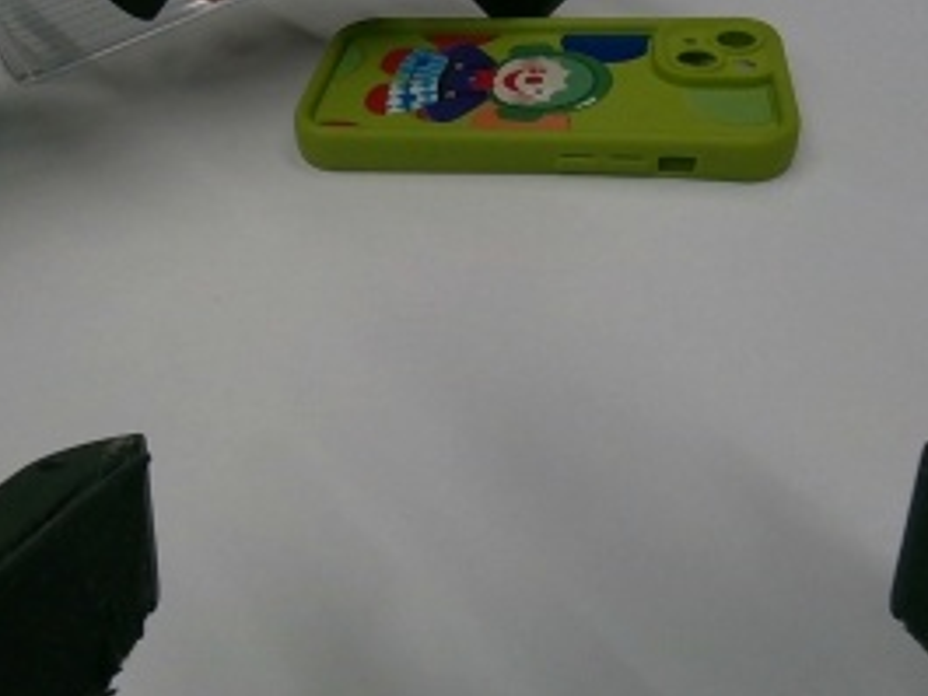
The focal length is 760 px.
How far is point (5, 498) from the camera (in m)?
0.074
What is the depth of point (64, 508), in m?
0.073
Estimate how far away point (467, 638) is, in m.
0.142
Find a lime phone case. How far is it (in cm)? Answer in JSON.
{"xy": [446, 96], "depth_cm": 24.2}
